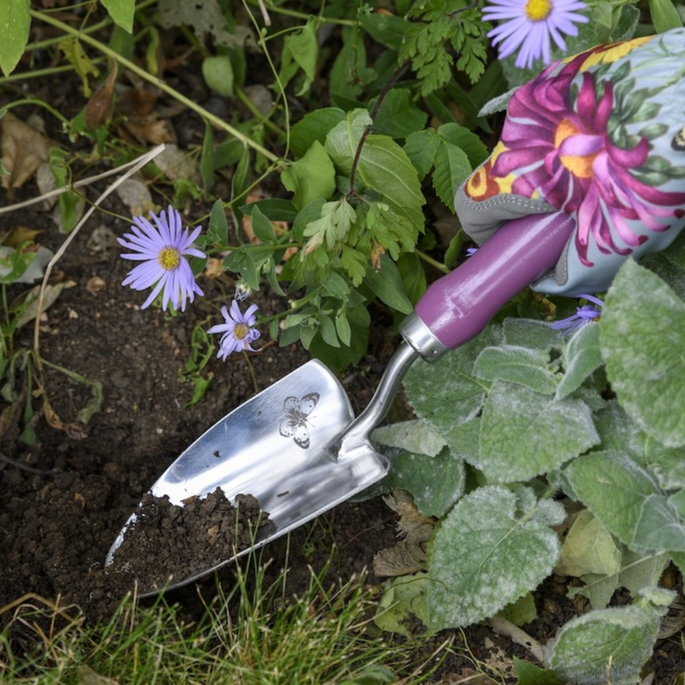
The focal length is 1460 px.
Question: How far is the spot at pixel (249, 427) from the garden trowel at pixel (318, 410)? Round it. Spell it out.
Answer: Three centimetres

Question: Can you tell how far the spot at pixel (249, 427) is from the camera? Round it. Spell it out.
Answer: Sixty-nine centimetres

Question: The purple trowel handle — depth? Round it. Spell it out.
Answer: Sixty-one centimetres

